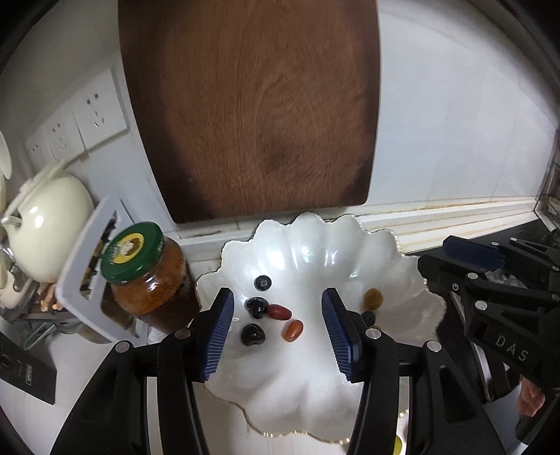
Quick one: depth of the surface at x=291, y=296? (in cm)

28.5 cm

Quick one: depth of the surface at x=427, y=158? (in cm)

26.1 cm

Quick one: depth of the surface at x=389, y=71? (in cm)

17.4 cm

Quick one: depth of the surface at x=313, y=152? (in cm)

22.2 cm

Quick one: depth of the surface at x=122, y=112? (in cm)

17.6 cm

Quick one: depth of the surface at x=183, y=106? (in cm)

17.3 cm

